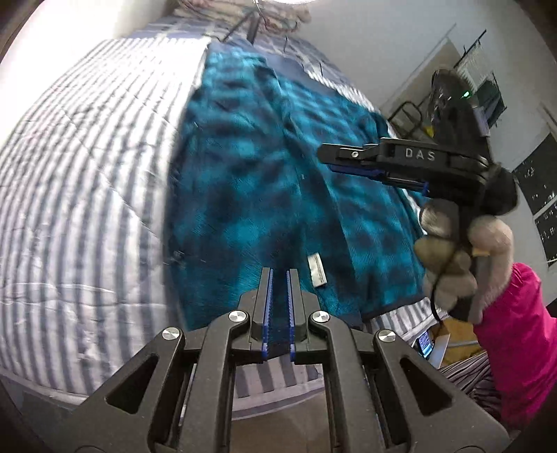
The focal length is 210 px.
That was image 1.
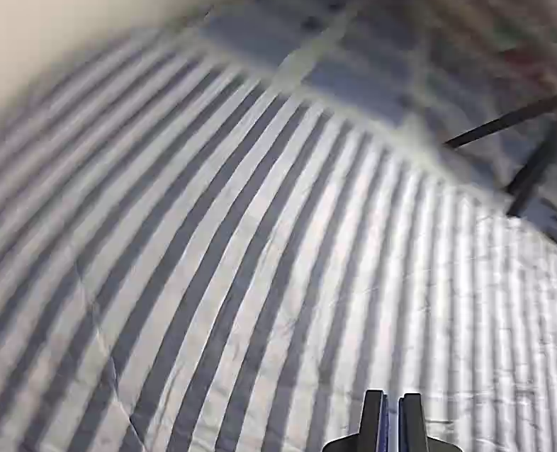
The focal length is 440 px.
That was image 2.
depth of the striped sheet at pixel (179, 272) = 26.4 cm.
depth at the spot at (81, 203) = 27.4 cm.
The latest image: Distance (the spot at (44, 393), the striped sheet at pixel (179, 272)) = 11.1 cm.
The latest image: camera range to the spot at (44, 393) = 18.9 cm.
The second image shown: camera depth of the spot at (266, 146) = 37.5 cm.
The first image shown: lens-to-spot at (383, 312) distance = 21.4 cm.
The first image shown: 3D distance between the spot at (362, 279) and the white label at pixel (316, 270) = 7.1 cm.
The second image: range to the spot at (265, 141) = 37.9 cm.
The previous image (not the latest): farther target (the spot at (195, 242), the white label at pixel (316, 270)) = The white label at pixel (316, 270).
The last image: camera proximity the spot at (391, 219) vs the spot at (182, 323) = The spot at (182, 323).
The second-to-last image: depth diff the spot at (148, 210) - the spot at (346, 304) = -2.9 cm.
